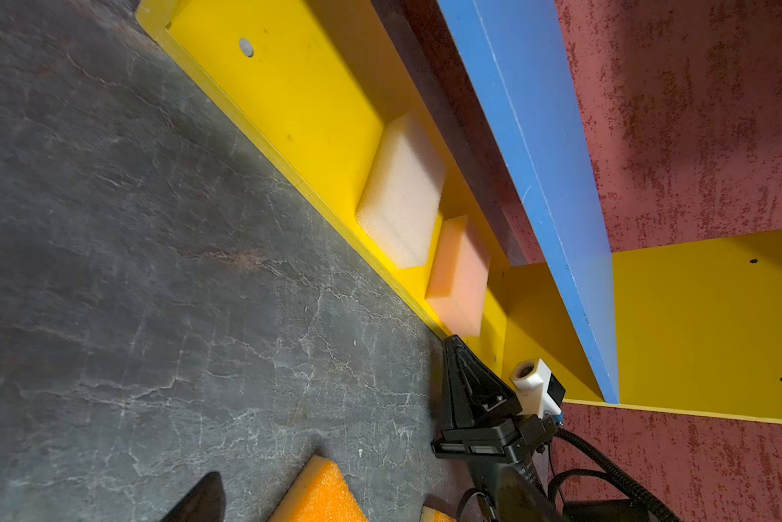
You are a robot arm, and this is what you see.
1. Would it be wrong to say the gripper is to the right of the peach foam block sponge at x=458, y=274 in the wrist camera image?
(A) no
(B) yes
(B) yes
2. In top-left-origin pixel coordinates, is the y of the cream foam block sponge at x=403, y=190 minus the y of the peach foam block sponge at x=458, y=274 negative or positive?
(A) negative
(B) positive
(A) negative
